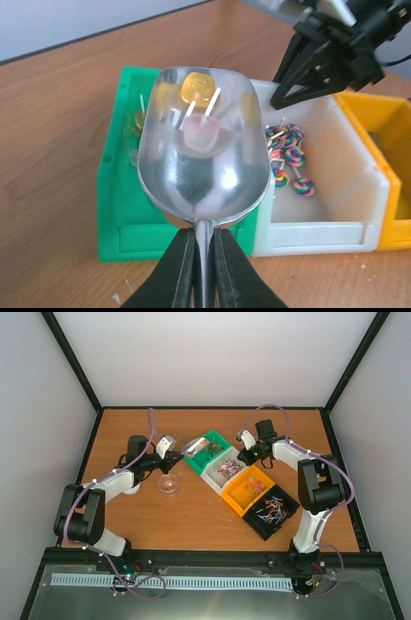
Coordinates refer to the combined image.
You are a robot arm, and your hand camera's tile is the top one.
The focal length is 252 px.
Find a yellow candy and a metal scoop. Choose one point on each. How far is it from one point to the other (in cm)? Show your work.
Yellow candy: at (198, 89), depth ≈ 15.2 cm
Metal scoop: at (205, 166), depth ≈ 13.2 cm
Offset across the image ≈ 4.6 cm
Depth offset = 15.2 - 13.2 = 2.0 cm
Straight-line distance = √(offset across the image² + depth offset²) = √(4.6² + 2.0²) = 5.0 cm
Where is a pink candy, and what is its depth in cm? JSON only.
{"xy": [202, 135], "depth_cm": 14.1}
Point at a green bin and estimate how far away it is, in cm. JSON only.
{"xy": [115, 211], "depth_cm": 18.4}
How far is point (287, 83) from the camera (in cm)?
27.1
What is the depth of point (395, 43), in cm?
58.5
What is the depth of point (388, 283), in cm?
24.2
